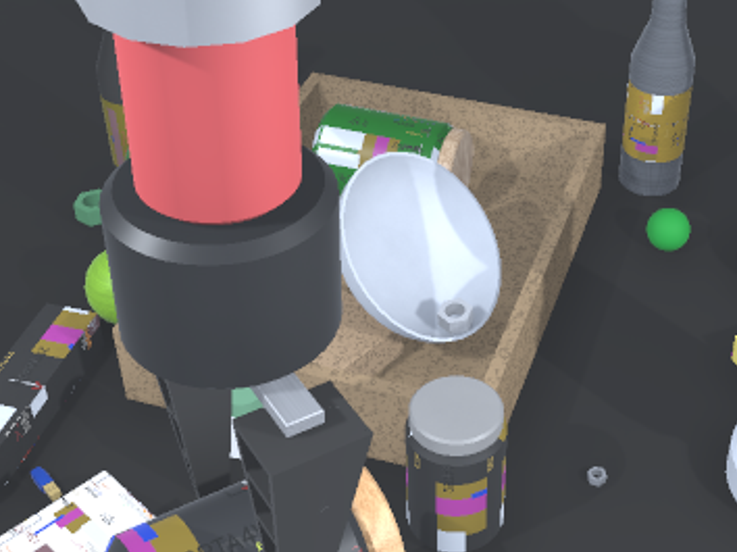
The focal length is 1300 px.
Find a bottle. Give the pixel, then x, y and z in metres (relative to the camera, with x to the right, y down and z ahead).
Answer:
(658, 88), at (0.267, -0.173, 1.180)

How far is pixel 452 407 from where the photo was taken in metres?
0.888

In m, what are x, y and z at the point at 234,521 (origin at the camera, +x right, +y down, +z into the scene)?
(-0.052, 0.096, 0.521)

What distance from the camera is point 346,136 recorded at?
3.957 ft

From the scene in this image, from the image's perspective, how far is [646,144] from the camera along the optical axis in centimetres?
122.2

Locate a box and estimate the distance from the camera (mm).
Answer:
(11, 409), 1018 mm

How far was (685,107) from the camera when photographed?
1.203 metres

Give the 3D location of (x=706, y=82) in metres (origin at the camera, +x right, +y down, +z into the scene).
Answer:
(0.374, -0.215, 1.415)

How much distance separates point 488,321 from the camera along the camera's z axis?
3.684 ft

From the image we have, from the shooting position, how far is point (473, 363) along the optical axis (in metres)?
1.084

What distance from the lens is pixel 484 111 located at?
4.100 feet

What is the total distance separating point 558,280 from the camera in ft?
3.734

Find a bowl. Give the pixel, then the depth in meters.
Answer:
(417, 246), 1.120 meters
